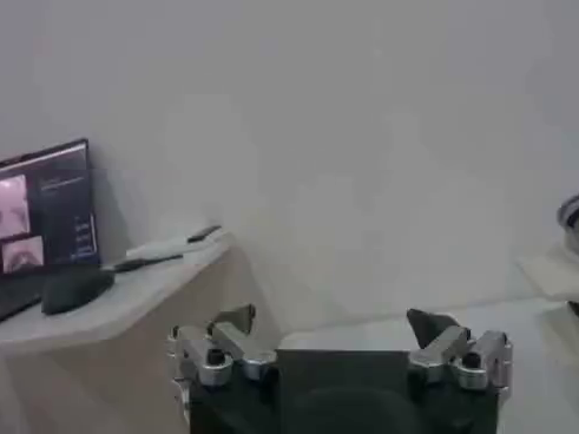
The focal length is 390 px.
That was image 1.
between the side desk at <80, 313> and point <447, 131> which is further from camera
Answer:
Point <447, 131>.
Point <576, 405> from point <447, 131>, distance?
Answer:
42.0cm.
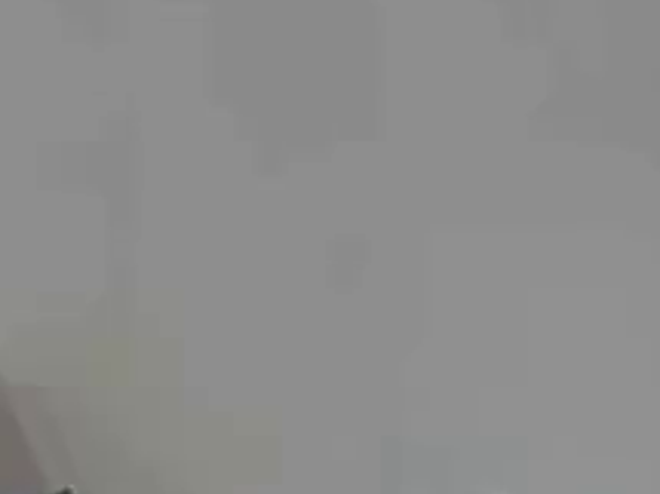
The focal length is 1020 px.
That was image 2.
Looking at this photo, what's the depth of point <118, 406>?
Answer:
69.8cm.
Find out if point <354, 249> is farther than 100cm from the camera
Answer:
No.
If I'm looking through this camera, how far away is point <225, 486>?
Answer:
69.9cm.
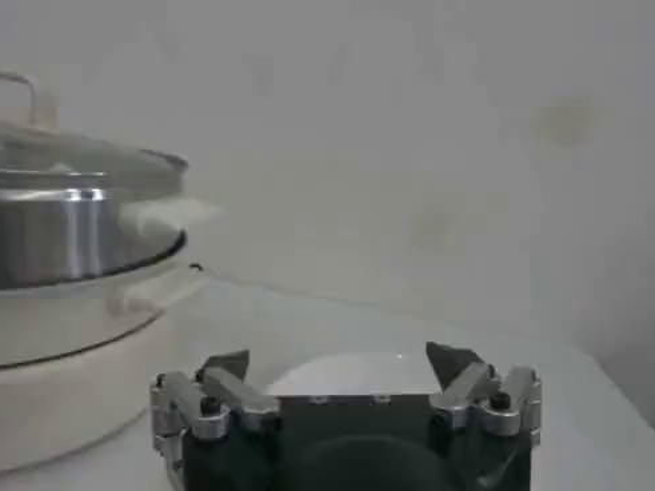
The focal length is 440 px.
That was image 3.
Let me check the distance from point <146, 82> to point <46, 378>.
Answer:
55.6cm.
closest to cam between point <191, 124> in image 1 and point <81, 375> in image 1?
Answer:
Point <191, 124> in image 1.
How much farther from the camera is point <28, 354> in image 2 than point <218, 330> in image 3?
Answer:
13.2cm.
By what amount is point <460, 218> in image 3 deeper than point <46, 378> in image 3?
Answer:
36.0cm.
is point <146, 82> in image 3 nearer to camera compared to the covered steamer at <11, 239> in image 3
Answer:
No.
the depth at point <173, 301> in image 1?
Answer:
80.6cm.
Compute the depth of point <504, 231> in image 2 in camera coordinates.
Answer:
67.0cm.
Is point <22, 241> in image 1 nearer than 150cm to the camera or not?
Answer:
Yes.
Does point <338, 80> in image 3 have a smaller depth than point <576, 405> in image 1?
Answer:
No.
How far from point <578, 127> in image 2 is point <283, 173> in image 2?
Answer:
19.0cm.
